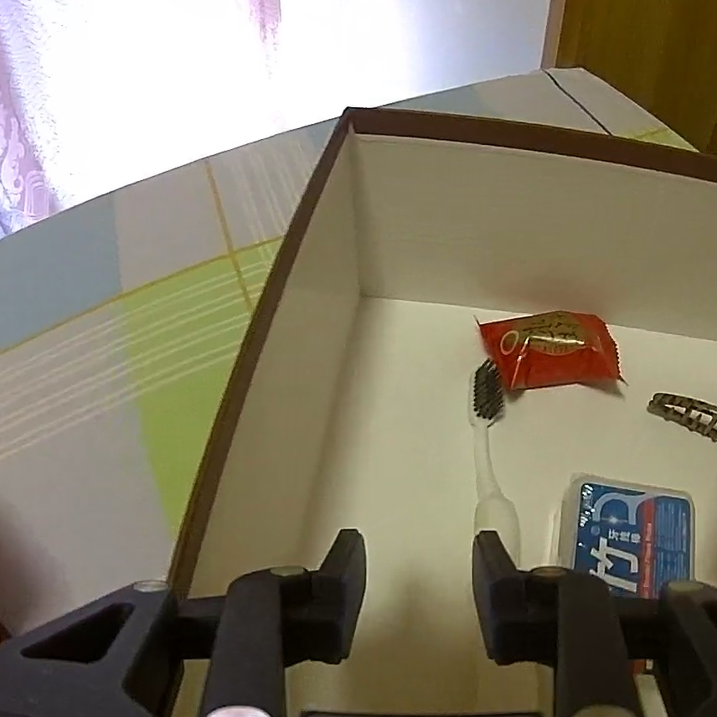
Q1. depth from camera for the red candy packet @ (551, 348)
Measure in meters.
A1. About 0.285 m.

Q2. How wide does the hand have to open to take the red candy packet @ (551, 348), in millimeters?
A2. About 36 mm.

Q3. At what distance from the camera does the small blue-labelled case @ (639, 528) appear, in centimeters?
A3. About 23.1 cm.

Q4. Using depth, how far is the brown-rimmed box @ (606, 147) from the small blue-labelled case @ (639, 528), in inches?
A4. About 6.2 in.

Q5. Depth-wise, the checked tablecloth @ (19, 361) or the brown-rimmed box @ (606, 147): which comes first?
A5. The brown-rimmed box.

